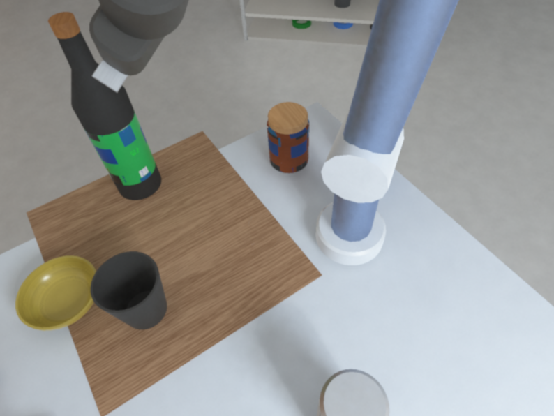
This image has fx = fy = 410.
1. From the camera's point of view, how much farther is the bowl at (56,293) than pixel (392,384)? A rough figure will do. Tell me briefly.
Estimated 9 centimeters.
2. Give an estimate of the distance between the bottle at (107,116) and the bowl at (56,293). A rough figure will do. Tell me briefly.
approx 27 centimeters
3. Given 100 centimeters, is the jar at (288,137) nearer the camera than that?
Yes
4. From the camera's point of view, which is nearer: the cup at (130,289) or pixel (333,37)? Tell me briefly.
the cup at (130,289)
5. In terms of distance from the camera, does the bottle at (107,116) exceed pixel (377,91)?
Yes
6. So how far away from us is pixel (305,60) in this picture? A rough figure will do. Tell me briefly.
Roughly 215 centimeters from the viewpoint.
7. Tell me how far into the scene pixel (356,74) sits, measured from the camera. A rough figure will do. Tell me briefly.
Close to 206 centimeters.
8. Give me the range from the camera to pixel (107,253). A rough figure will do. Answer in a sentence.
I'd say 64 centimeters.
